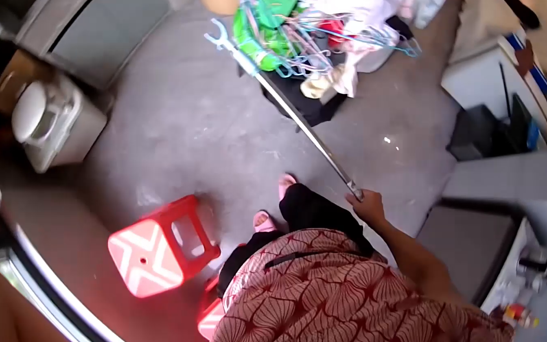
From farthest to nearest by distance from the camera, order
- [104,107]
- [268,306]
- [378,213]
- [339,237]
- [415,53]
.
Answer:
[104,107], [415,53], [378,213], [339,237], [268,306]

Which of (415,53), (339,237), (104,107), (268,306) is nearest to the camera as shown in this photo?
(268,306)

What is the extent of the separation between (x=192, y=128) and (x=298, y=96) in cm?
64.0

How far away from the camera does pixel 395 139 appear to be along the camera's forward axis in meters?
1.268

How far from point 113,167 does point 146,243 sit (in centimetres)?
61.9

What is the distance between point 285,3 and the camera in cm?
67.9

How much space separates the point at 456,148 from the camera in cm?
127.1

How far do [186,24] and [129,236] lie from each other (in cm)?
115.4

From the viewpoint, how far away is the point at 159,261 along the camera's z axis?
79.6cm

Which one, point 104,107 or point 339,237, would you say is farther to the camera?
point 104,107

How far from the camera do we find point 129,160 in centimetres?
117.8

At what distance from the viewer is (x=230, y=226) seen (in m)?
1.245

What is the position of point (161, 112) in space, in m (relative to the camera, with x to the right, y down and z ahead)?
(-0.590, -0.314, 1.212)

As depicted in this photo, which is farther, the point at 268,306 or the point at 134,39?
the point at 134,39

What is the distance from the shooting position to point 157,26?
3.922 feet

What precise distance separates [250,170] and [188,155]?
0.331 metres

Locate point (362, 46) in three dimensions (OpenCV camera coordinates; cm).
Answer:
(30.7, -42.2, 74.2)

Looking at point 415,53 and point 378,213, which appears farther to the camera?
point 415,53

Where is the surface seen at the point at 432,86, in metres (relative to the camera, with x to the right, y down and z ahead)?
(0.987, -0.515, 1.252)

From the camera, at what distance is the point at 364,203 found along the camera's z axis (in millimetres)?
563

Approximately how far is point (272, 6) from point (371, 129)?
84.8 centimetres

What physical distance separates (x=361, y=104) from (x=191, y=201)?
3.360 ft

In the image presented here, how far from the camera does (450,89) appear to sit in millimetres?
1224
